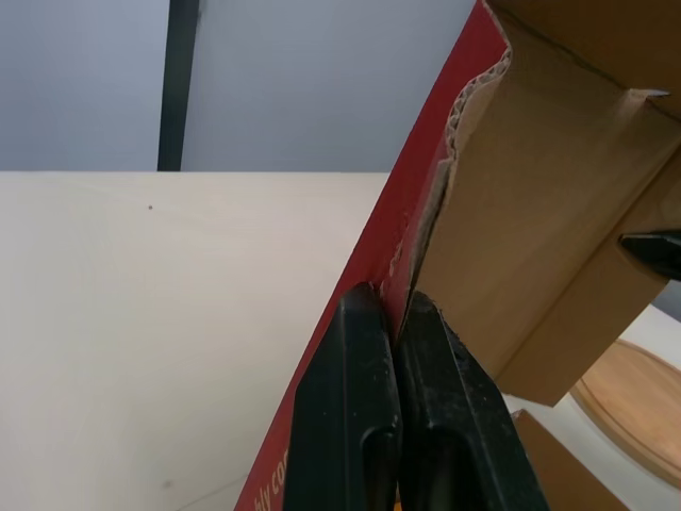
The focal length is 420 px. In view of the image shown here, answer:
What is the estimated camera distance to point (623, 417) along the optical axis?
1.271ft

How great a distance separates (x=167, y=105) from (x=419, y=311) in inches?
27.33

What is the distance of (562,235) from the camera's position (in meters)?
0.25

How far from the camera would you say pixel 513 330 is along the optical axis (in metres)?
0.28

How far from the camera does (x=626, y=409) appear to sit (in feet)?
1.31

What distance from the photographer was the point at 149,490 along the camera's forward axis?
22.0 centimetres

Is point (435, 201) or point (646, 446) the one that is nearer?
point (435, 201)

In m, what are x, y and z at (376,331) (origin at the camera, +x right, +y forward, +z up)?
(0.006, 0.069, -0.012)

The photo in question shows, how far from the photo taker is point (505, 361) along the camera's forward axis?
301 mm

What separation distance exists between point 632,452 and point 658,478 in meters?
0.03

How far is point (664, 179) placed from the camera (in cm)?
24.8

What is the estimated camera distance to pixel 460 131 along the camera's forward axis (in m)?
0.07

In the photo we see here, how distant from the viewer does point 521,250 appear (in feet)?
0.79

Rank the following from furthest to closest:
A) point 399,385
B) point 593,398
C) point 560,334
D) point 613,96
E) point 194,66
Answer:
point 194,66, point 593,398, point 560,334, point 613,96, point 399,385

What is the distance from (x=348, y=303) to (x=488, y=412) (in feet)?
0.09

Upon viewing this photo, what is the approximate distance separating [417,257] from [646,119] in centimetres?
22.8

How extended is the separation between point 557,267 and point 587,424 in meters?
0.22

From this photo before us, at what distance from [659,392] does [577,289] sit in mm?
273

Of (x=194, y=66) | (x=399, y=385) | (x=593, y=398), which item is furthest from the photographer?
(x=194, y=66)

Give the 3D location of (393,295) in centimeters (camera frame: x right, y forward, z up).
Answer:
(0.9, 7.5, -0.7)

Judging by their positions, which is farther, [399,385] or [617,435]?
[617,435]

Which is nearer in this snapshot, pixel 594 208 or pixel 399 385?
pixel 399 385

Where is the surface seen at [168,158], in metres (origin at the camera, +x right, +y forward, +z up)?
(-0.290, 0.699, 0.163)
